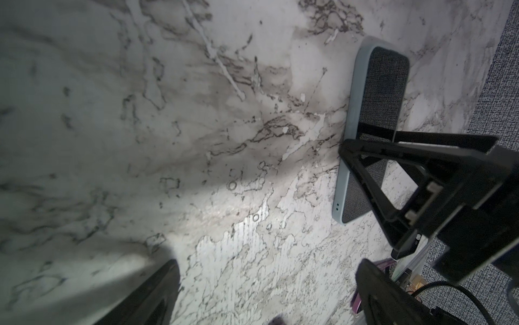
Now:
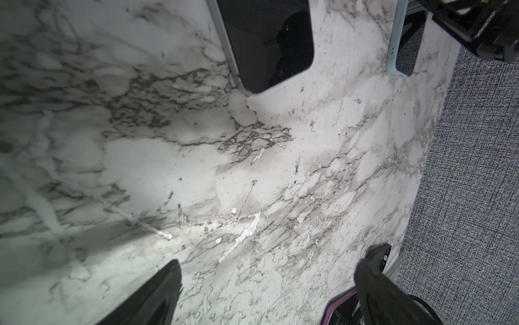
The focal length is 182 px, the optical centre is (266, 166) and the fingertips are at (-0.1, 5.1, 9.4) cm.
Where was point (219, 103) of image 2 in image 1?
out of view
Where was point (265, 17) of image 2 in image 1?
out of view
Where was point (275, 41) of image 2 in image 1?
out of view
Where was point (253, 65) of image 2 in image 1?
out of view
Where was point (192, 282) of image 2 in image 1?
[256, 172]
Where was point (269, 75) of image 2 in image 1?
out of view
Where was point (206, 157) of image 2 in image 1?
[287, 8]
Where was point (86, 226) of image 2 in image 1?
[166, 32]
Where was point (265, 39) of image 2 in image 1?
out of view
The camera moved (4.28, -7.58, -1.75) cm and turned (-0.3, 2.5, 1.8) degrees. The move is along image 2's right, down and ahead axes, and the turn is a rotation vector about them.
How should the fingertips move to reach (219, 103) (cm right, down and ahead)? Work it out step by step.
In image 1: out of view, so can't triangulate
Depth by eye: about 11.3 cm
Right of the camera: about -2.9 cm
Down from the camera: about -3.7 cm
Offset = (right, down, depth) - fingertips = (-2.9, -3.7, 11.3) - (-0.1, 5.1, 9.4) = (-2.8, -8.8, 1.9) cm
If I closed now, would that point be between the fingertips? no
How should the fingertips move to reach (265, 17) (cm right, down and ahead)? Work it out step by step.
In image 1: out of view, so can't triangulate
Depth by eye: about 11.0 cm
Right of the camera: about 0.0 cm
Down from the camera: about -8.4 cm
Offset = (right, down, depth) - fingertips = (0.0, -8.4, 11.0) - (-0.1, 5.1, 9.4) = (0.1, -13.5, 1.6) cm
If I closed now, would that point be between the fingertips? no
